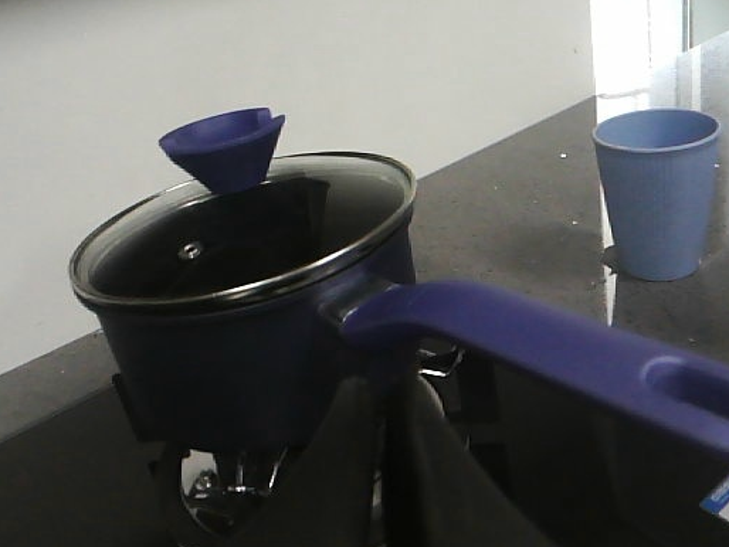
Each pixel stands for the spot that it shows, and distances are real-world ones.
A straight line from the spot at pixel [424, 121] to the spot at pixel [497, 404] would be 39.5 cm long.
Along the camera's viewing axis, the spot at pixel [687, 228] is 47.9 cm out.
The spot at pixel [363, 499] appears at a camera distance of 7.9 cm.
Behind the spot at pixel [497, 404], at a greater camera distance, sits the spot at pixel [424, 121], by 31.2 cm.
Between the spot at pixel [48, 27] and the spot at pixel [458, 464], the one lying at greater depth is the spot at pixel [48, 27].
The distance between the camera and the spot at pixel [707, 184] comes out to 46.3 cm.
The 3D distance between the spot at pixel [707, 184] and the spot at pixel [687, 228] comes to 3.3 cm.
